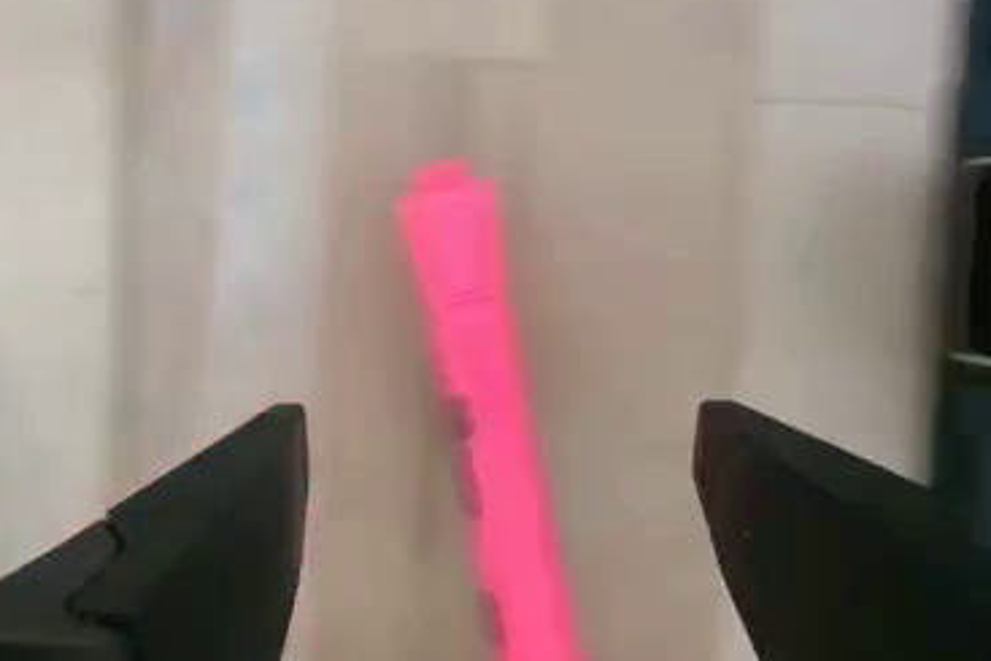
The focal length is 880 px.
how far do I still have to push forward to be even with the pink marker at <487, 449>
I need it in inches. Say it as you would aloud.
Three inches

